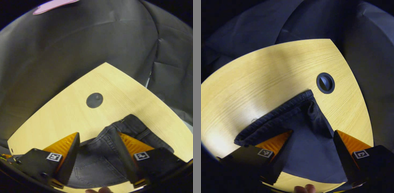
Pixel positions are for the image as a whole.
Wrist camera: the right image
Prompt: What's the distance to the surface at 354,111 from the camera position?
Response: Around 0.24 metres

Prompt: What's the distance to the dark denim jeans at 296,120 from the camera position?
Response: Around 0.15 metres

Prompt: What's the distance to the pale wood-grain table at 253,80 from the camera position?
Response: Around 0.15 metres

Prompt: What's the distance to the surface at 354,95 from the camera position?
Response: Around 0.25 metres

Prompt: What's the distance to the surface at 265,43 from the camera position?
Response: Around 0.36 metres

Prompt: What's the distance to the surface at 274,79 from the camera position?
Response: Around 0.16 metres

